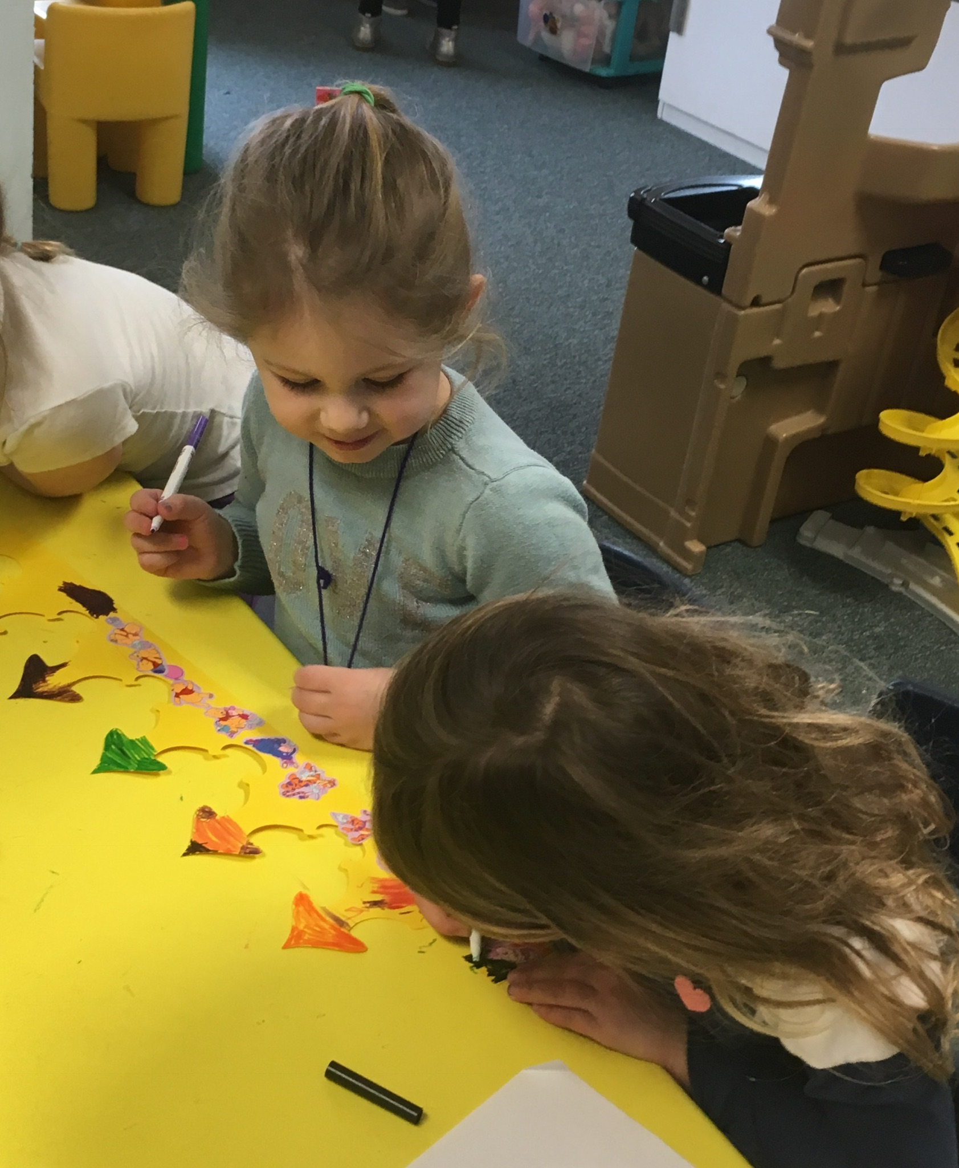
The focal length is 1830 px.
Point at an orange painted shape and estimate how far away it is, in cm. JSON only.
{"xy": [318, 930], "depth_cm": 116.1}
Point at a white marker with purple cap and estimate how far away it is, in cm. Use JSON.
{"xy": [181, 466], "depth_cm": 144.5}
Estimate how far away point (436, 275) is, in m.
1.260
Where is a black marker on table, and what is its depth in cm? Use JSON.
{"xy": [372, 1092], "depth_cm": 107.8}
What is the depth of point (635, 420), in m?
2.402
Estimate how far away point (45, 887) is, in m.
1.170
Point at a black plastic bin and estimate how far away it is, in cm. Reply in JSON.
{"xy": [692, 223], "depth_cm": 217.4}
